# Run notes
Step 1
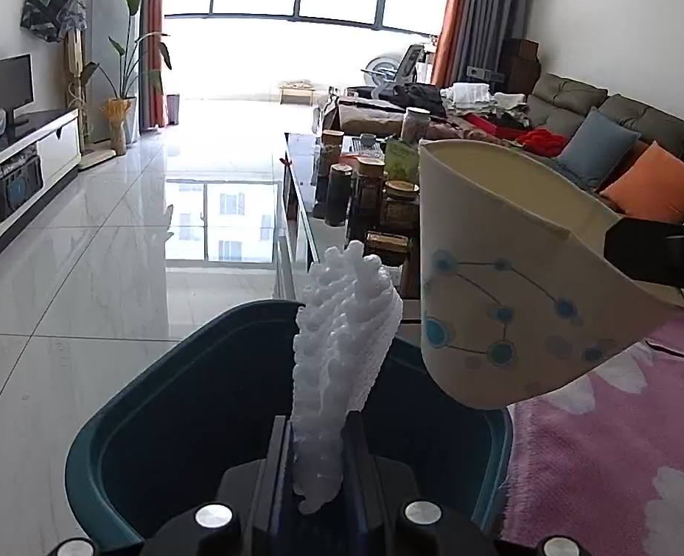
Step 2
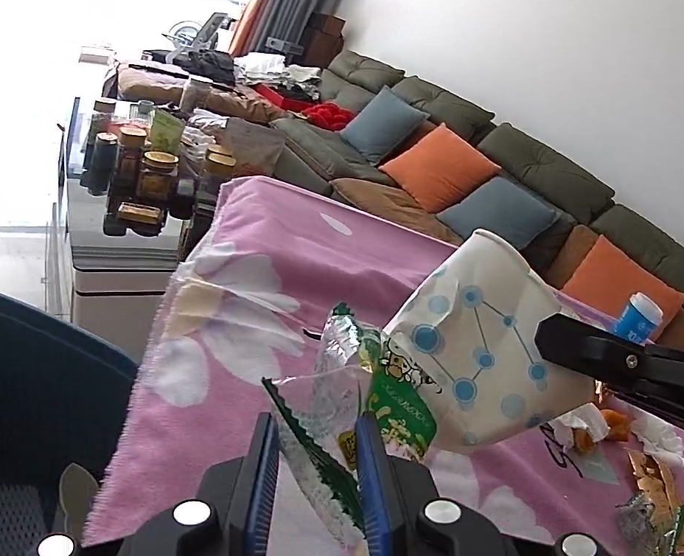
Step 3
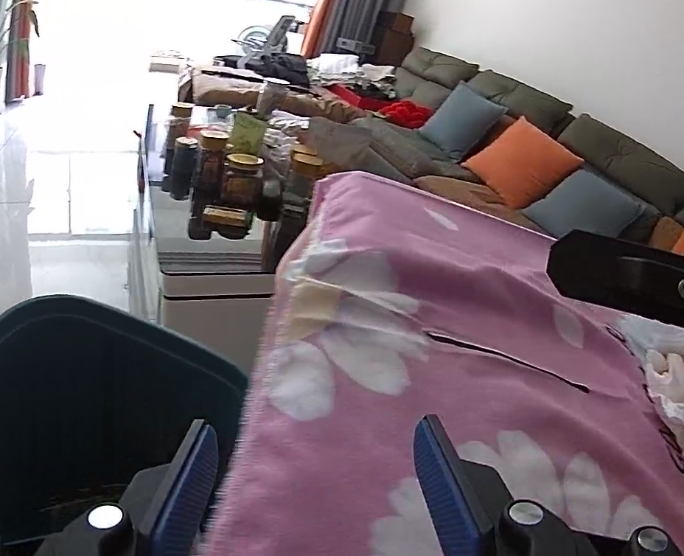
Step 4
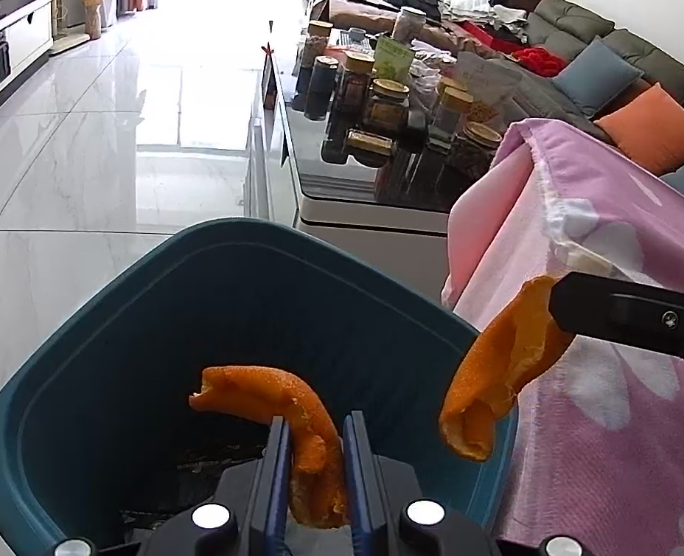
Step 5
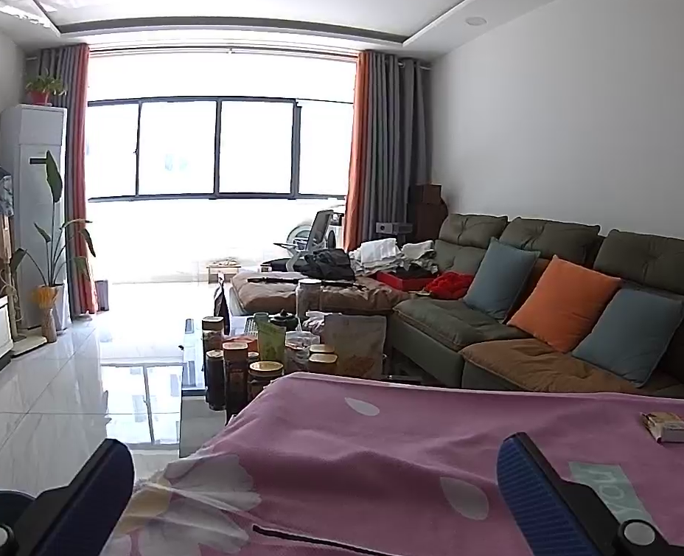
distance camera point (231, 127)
4.10 m

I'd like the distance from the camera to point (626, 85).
1.58 m

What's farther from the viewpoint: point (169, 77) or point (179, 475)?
Point (169, 77)

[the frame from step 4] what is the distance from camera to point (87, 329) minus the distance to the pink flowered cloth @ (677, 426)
0.04 m

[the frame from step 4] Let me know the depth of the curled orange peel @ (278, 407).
0.12 m

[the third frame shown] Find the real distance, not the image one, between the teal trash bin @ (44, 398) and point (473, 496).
0.27 m

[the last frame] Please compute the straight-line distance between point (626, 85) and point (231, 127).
3.46 m

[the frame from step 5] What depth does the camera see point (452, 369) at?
1.66 m

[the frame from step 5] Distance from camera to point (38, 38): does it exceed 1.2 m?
Yep

